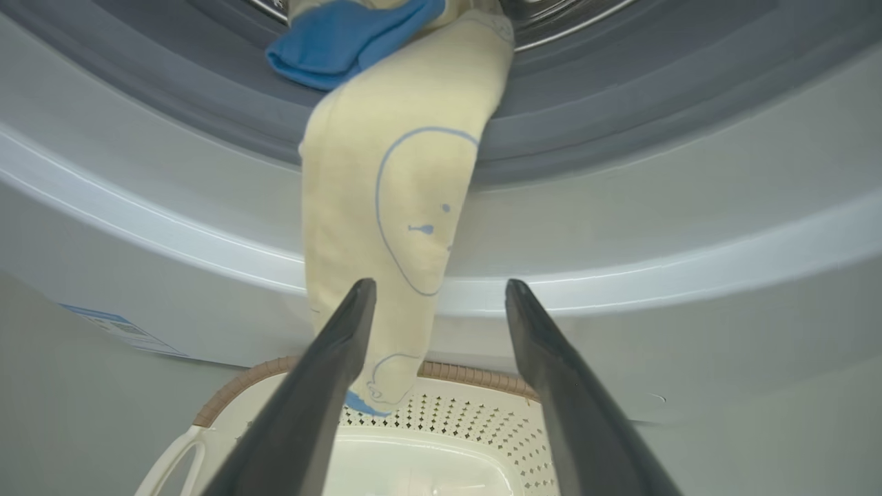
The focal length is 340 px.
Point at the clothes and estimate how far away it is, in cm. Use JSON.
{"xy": [386, 226], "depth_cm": 13.2}
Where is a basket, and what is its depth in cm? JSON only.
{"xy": [475, 375], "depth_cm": 26.2}
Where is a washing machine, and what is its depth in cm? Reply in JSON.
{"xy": [654, 226], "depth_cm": 14.5}
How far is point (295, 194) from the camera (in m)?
0.154
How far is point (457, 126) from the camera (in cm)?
11.2
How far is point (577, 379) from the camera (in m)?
0.070
